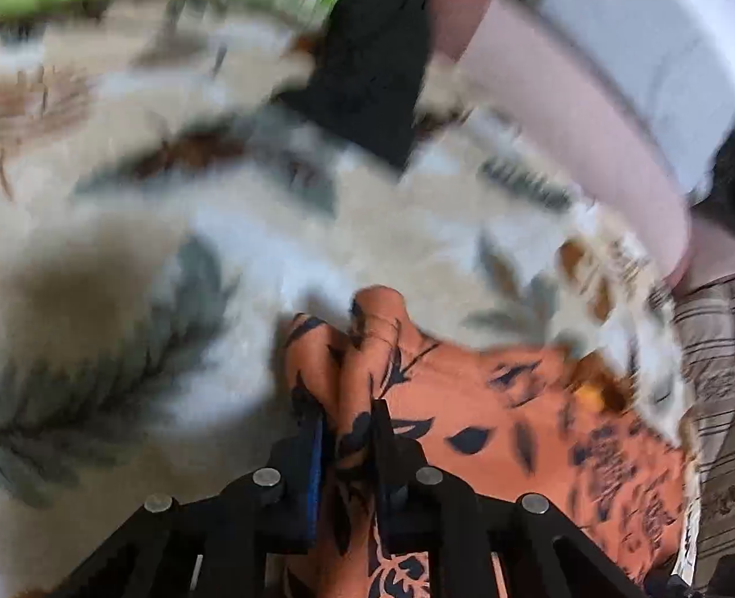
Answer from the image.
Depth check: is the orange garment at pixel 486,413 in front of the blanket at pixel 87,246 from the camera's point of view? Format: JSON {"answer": false}
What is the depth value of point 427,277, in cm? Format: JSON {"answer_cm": 22.0}
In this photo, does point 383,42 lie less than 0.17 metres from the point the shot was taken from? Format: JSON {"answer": false}
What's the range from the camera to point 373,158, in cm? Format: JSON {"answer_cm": 24.9}
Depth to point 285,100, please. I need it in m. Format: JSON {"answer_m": 0.222}
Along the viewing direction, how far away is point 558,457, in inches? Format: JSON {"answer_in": 6.4}
